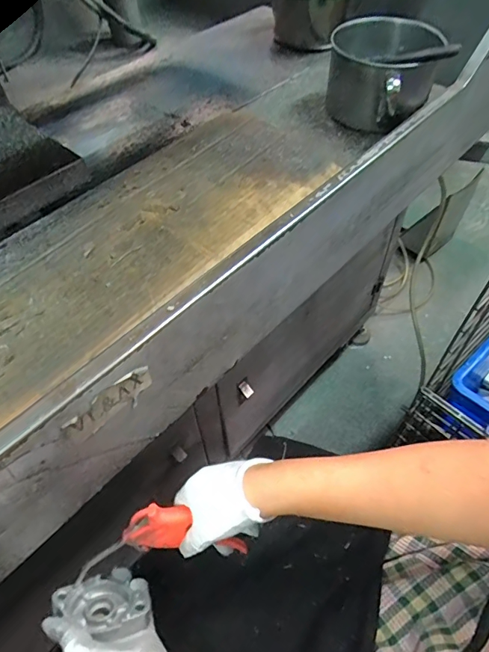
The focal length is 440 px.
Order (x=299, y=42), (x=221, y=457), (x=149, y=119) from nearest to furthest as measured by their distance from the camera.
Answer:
(x=149, y=119) < (x=299, y=42) < (x=221, y=457)

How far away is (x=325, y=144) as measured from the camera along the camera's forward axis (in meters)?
0.540

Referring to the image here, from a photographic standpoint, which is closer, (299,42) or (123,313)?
(123,313)

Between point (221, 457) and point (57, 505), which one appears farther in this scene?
point (221, 457)

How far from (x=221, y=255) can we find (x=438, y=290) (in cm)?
127.8

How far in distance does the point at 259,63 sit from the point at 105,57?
1.641 ft

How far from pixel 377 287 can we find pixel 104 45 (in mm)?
872

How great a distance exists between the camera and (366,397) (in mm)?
1284

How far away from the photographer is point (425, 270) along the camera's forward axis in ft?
4.899

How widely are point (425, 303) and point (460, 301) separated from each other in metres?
0.140

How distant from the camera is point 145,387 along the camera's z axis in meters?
0.379

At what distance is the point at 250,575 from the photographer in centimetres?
50.8

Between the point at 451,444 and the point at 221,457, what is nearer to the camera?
the point at 451,444

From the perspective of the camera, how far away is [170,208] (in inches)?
17.87

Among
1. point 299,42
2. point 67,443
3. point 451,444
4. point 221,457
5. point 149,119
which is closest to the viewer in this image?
point 67,443

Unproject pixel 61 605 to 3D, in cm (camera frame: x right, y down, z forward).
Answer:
(-19.1, 29.2, 46.3)

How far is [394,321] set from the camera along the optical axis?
144.1cm

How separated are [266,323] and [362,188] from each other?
0.192m

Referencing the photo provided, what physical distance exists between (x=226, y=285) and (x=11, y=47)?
1050mm

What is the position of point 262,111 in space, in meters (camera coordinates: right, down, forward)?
(0.024, -0.293, 0.605)

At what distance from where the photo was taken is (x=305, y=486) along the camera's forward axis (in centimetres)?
37.7

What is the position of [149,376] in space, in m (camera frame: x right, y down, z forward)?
(-0.081, 0.043, 0.376)

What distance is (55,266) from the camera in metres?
0.412
